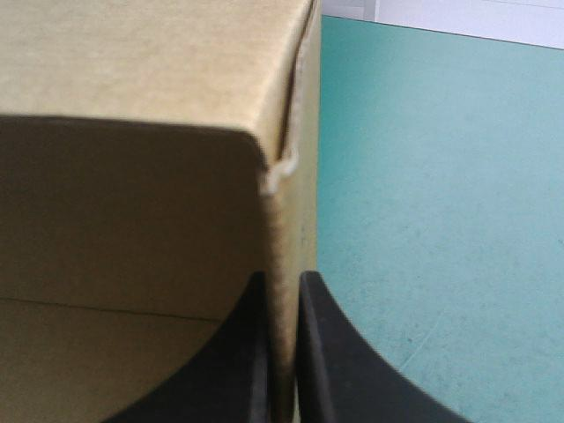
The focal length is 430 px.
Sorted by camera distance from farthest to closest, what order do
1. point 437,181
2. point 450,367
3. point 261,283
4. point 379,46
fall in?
point 379,46 → point 437,181 → point 450,367 → point 261,283

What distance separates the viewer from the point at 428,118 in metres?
0.325

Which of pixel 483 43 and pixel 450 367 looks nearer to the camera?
pixel 450 367

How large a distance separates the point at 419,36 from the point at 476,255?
21.4 centimetres

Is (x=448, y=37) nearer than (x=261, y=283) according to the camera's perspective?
No

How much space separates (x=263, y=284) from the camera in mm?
110

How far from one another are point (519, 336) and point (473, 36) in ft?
0.853

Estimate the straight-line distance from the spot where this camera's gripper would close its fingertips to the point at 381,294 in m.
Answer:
0.139

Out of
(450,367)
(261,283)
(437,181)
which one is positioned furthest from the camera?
(437,181)

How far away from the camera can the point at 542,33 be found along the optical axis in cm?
37.5

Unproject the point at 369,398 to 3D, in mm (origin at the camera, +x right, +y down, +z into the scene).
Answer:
(13, 31, 66)

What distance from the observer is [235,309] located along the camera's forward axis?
0.097 m

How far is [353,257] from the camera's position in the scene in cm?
26.2

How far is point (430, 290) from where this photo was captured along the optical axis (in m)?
0.247

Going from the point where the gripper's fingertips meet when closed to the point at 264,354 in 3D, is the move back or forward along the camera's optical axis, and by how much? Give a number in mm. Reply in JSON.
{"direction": "back", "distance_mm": 43}

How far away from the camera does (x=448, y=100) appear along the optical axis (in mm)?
335

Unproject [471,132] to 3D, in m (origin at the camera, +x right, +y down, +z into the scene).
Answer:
(0.137, -0.042, 0.314)

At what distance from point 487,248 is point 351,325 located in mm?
200

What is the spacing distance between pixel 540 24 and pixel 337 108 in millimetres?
206

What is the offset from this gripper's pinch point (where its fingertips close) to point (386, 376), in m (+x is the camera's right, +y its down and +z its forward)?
(0.016, -0.001, -0.049)

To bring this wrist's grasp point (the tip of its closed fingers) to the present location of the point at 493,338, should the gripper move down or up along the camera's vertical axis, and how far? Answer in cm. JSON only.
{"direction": "down", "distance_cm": 4.5}

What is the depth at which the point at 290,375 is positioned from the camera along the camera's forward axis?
0.299ft

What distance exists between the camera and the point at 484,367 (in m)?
0.222

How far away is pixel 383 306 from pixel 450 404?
0.056 meters

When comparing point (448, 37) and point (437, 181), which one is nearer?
point (437, 181)

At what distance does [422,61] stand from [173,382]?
0.352 meters

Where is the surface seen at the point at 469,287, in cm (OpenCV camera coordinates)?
(10.6, 5.4, 24.6)
